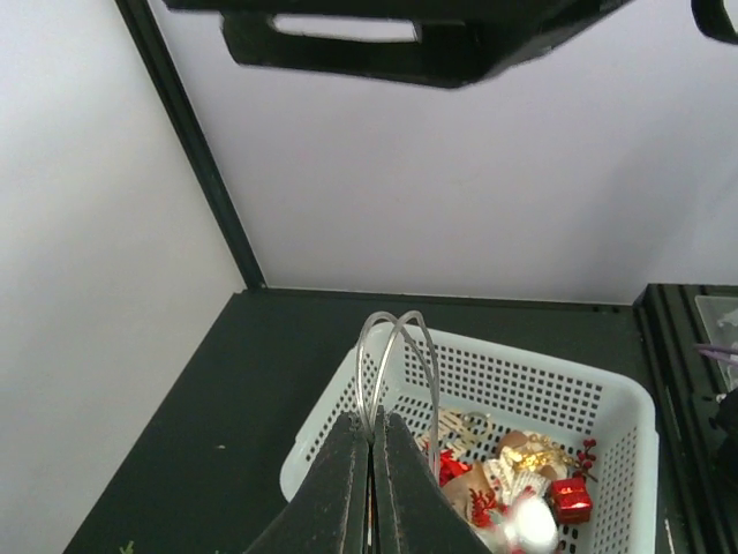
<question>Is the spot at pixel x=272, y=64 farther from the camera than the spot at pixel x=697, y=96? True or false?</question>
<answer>false</answer>
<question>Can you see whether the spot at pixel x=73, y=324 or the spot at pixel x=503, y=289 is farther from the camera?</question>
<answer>the spot at pixel x=503, y=289</answer>
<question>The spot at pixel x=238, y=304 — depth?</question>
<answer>roughly 34.8 in</answer>
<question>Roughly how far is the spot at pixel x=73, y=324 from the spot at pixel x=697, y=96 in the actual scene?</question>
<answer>roughly 32.6 in</answer>
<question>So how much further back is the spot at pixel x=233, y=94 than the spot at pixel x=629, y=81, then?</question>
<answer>roughly 5.6 in</answer>
